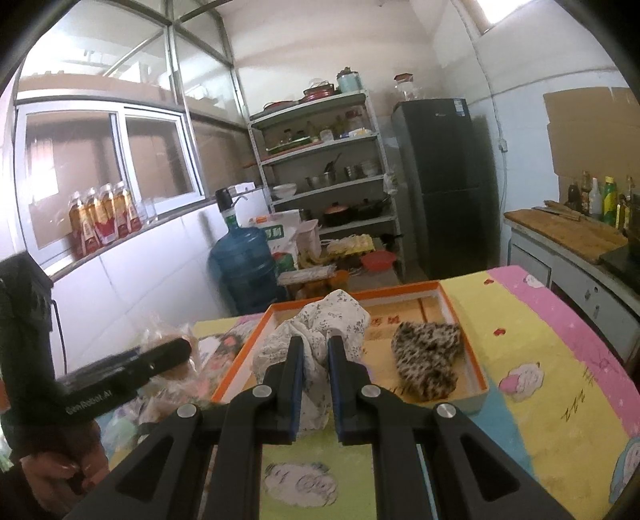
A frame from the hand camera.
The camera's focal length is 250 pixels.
depth of the cloth at (320, 332)
(Unit: inches)
=> 5.4 inches
What is the direct line distance between the surface at (479, 121) and the cloth at (320, 332) in inches?
=> 87.9 inches
i need the depth for the surface at (479, 121)
(Unit: inches)
=> 53.3 inches
In the actual world, the tray at (472, 352) is how far from the surface at (331, 449) in inches?
=> 6.9 inches
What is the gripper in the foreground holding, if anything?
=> nothing
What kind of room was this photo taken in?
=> It looks like a kitchen with shelves of pots, a dark fridge and a wooden-topped counter.
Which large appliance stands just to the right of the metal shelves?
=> fridge
